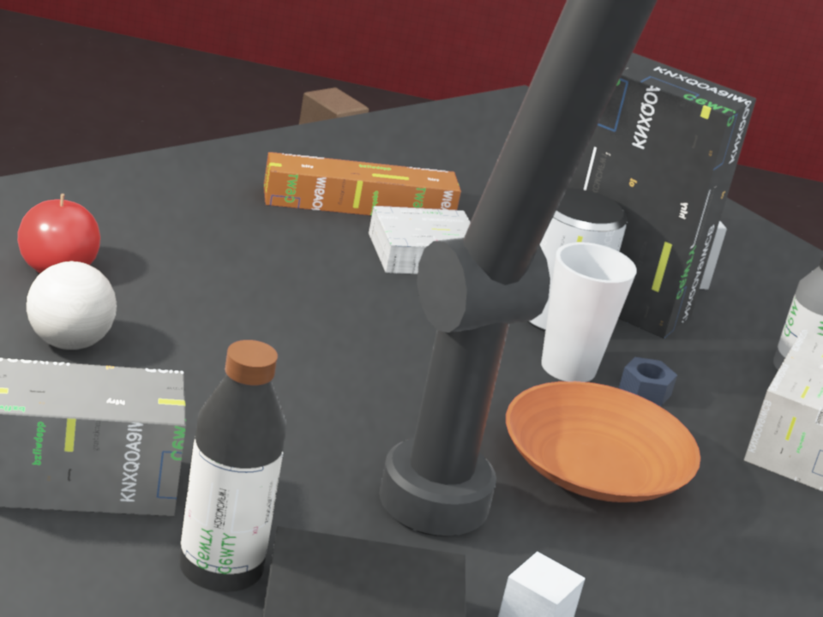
Find out if the bottle at <234, 474> is farther than 2.4 meters from the camera

no

quick q: the box at <355, 185> under 1 meter from the cam?

no

the depth at the ball at <71, 305> (m)?

The depth is 1.19 meters.

Depth to the surface at <309, 224>, please. I need it in m.

It's roughly 1.49 meters from the lens.

